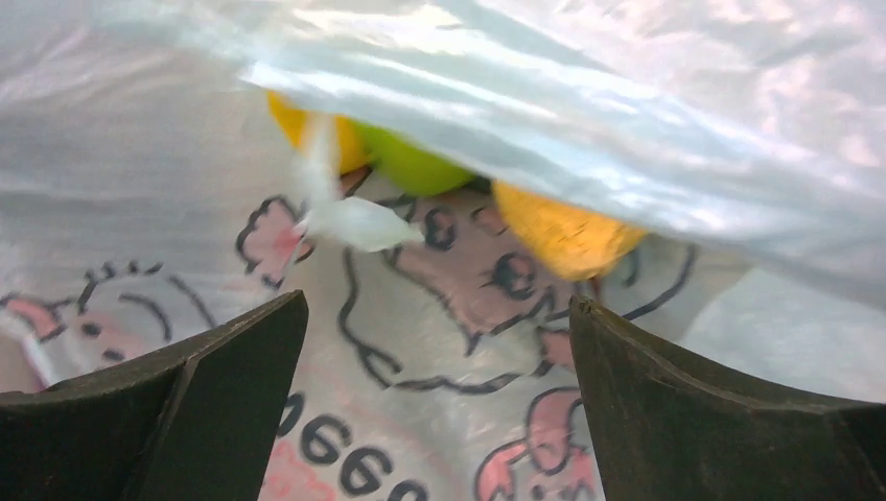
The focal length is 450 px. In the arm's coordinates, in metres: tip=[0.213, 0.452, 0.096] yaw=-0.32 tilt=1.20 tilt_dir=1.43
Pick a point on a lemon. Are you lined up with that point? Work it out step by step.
Lemon: pixel (564, 238)
Going straight down, the gripper lands at: (505, 329)
Error right in the picture ≈ 0.040 m
Error up in the picture ≈ 0.026 m
Picture right, in the arm's axes = (cos(yaw), sin(yaw)) = (cos(-0.32), sin(-0.32)) = (0.949, -0.315)
Picture up, in the arm's axes = (-sin(yaw), cos(yaw)) = (0.315, 0.949)
Move = error right × picture right + error up × picture up = 0.040 × (0.949, -0.315) + 0.026 × (0.315, 0.949) = (0.046, 0.012) m
New position = tip + move = (0.213, 0.452) + (0.046, 0.012) = (0.259, 0.464) m
Distance to move = √(0.046² + 0.012²) = 0.048 m
Lined up (within 0.02 m)? 0.048 ≥ 0.02, so no
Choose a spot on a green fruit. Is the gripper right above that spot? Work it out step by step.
Green fruit: pixel (413, 166)
Going straight down, the gripper lands at: (505, 329)
Error right in the picture ≈ -0.026 m
Error up in the picture ≈ 0.070 m
Picture right, in the arm's axes = (cos(yaw), sin(yaw)) = (cos(-0.32), sin(-0.32)) = (0.949, -0.315)
Picture up, in the arm's axes = (-sin(yaw), cos(yaw)) = (0.315, 0.949)
Move = error right × picture right + error up × picture up = -0.026 × (0.949, -0.315) + 0.070 × (0.315, 0.949) = (-0.003, 0.075) m
New position = tip + move = (0.213, 0.452) + (-0.003, 0.075) = (0.210, 0.527) m
Distance to move = √((-0.003)² + 0.075²) = 0.075 m
Lined up (within 0.02 m)? 0.075 ≥ 0.02, so no
